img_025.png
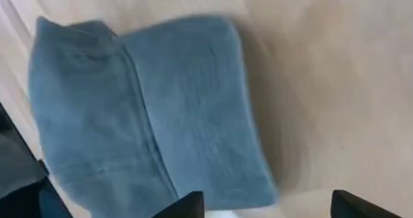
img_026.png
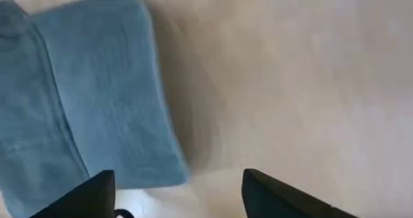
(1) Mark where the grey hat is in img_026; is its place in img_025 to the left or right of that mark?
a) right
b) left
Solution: a
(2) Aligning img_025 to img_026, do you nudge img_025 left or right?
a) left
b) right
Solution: a
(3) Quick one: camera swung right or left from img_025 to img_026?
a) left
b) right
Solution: b
